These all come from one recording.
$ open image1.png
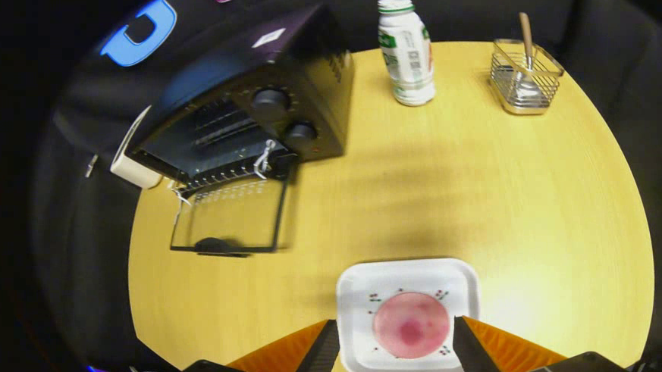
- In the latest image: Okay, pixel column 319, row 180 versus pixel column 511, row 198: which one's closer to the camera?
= pixel column 511, row 198
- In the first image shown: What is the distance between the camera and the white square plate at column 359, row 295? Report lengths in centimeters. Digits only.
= 25.5
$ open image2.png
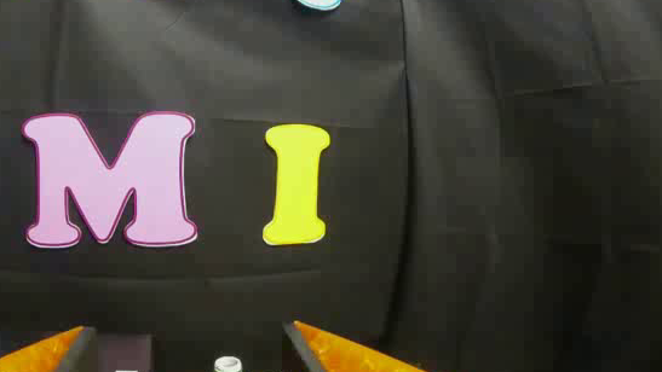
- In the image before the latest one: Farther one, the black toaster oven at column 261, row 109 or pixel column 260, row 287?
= pixel column 260, row 287
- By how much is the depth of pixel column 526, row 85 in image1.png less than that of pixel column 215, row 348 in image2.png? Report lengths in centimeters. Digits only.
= 58.0
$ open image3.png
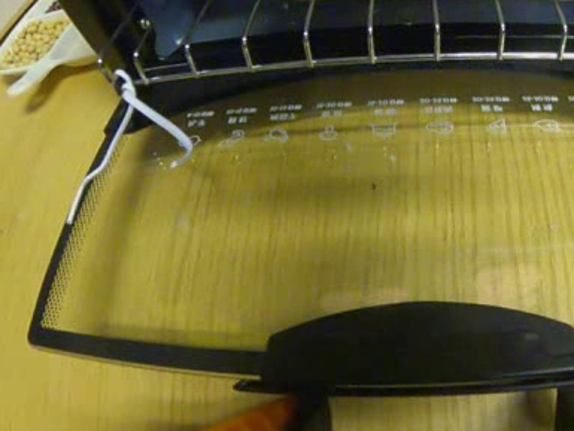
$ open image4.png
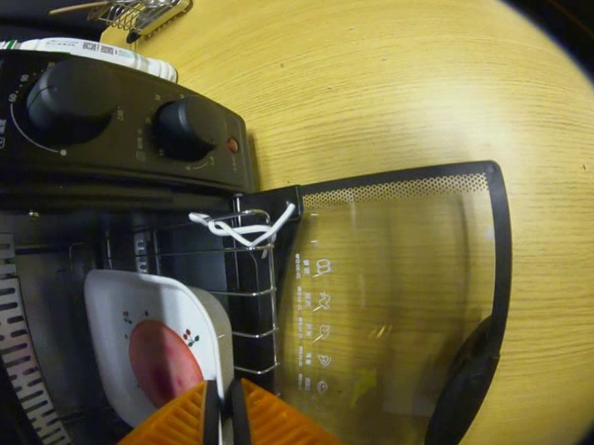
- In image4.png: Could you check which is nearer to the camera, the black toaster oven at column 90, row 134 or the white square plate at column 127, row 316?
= black toaster oven
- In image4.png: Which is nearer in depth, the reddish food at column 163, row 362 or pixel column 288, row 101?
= reddish food at column 163, row 362
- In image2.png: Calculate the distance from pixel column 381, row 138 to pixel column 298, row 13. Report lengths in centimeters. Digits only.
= 41.6
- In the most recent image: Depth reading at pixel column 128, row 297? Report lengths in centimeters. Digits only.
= 16.7
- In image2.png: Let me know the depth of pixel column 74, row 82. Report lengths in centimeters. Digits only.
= 64.5
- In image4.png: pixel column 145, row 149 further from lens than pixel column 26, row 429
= yes
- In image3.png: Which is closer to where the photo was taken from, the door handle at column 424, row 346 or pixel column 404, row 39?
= door handle at column 424, row 346
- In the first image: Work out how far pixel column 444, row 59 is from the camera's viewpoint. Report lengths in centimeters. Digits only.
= 37.6
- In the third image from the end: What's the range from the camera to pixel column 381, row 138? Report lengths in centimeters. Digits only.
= 102.3
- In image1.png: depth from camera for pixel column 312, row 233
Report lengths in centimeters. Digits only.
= 31.7
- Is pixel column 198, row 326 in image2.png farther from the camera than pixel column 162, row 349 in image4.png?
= yes
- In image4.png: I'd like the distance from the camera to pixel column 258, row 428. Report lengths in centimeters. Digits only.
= 8.3
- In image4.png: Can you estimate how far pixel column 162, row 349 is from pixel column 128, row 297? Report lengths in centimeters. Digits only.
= 4.7
